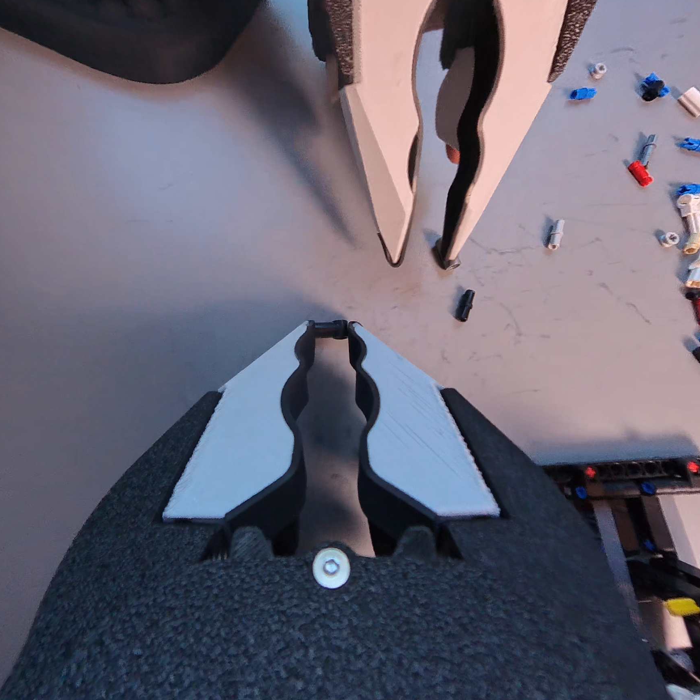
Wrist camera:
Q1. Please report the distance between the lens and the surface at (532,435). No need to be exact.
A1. Roughly 16 cm.

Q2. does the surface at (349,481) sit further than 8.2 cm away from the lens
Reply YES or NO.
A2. YES.

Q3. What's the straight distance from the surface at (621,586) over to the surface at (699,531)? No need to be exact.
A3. About 6 cm apart.

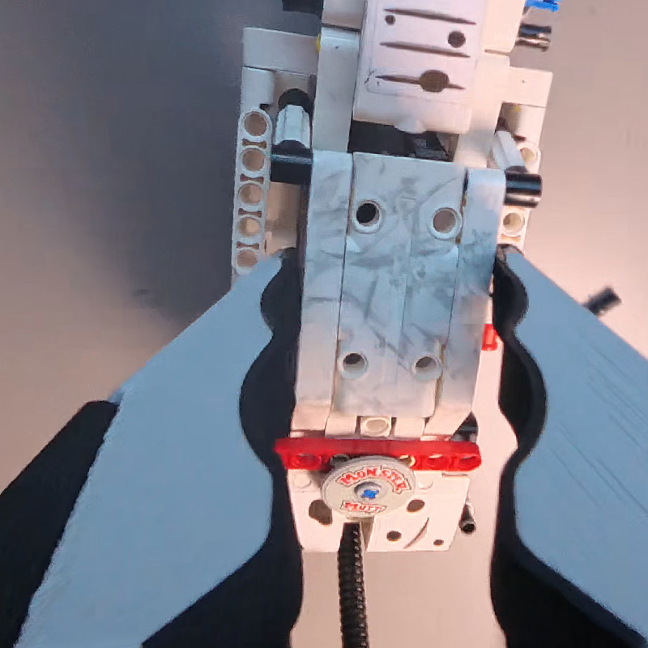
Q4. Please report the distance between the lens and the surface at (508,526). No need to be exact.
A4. Roughly 7 cm.

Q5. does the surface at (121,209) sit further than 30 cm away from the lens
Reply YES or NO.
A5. NO.

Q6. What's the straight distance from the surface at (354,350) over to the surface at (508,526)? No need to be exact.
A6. About 7 cm apart.

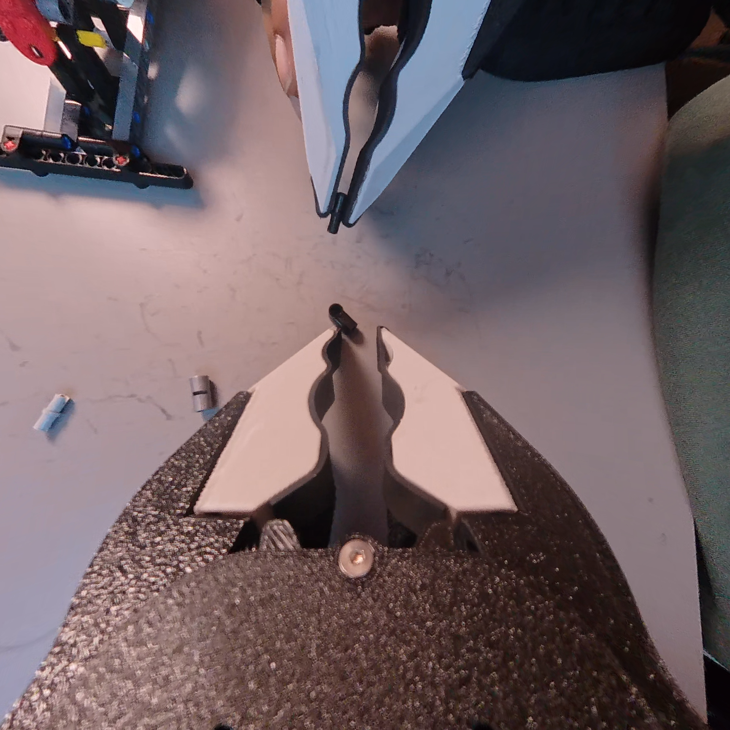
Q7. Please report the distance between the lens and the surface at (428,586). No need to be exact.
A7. Roughly 5 cm.

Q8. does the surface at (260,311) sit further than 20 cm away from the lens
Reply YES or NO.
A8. NO.

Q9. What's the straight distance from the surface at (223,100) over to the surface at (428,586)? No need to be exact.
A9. About 24 cm apart.

